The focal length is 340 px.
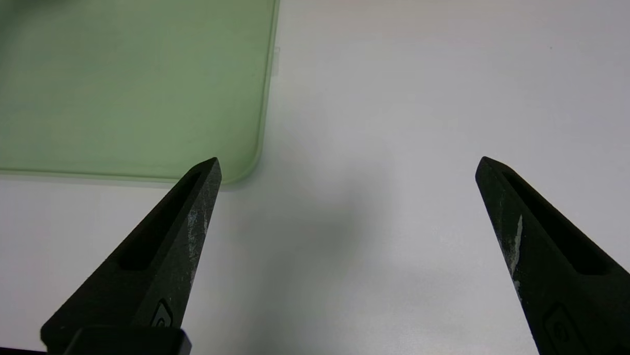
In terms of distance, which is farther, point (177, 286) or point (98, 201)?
point (98, 201)

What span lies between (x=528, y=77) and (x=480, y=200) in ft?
0.396

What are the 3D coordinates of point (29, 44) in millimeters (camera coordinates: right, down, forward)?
(-295, -138, 349)

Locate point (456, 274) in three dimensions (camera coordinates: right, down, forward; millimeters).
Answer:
(109, 75, 256)

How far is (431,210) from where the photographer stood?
0.270 m

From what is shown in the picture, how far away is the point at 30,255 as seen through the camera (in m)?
0.292

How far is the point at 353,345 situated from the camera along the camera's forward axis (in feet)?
0.819

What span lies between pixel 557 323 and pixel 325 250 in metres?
0.205

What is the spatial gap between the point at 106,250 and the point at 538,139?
1.241ft

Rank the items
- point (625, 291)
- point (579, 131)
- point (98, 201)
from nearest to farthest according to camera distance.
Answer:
1. point (625, 291)
2. point (579, 131)
3. point (98, 201)

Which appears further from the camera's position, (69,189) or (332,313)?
(69,189)

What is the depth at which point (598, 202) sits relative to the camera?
0.851ft

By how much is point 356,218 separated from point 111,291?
22.0 cm

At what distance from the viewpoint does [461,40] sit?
12.08 inches

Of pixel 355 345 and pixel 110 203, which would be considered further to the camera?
pixel 110 203

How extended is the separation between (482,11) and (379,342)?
0.307 m

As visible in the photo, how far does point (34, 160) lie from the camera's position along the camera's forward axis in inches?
12.35

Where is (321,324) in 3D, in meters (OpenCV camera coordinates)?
(0.005, 0.113, 0.256)

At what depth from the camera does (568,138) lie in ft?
0.900

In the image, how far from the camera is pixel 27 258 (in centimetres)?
29.1

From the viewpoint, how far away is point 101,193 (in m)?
0.301

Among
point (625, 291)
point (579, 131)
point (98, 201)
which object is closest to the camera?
point (625, 291)

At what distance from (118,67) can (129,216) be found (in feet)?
0.496
